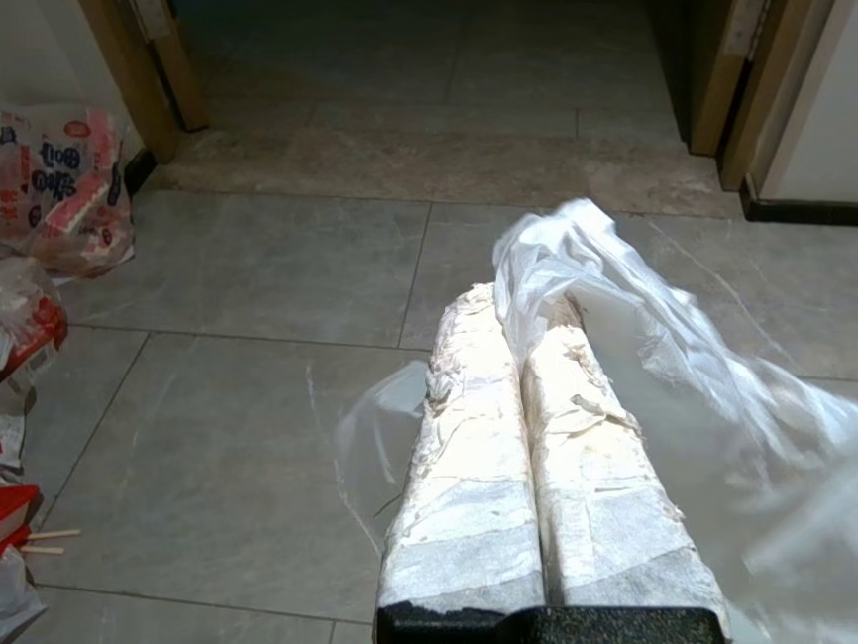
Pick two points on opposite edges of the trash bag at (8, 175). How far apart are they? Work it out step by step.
True size ≈ 22.9 cm
Endpoints: (4, 249), (12, 106)
Size in pixels = √((12 − 4)² + (249 − 106)²) = 143 px
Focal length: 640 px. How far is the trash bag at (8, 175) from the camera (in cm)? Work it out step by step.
Distance from the camera = focal length × true size / size in pixels = 640 × 22.9 / 143 = 102.5 cm
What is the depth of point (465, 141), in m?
1.353
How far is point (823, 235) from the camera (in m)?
1.124
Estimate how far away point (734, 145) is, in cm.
117.5
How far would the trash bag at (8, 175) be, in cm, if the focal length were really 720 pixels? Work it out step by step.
Distance from the camera = focal length × true size / size in pixels = 720 × 22.9 / 143 = 115.3 cm
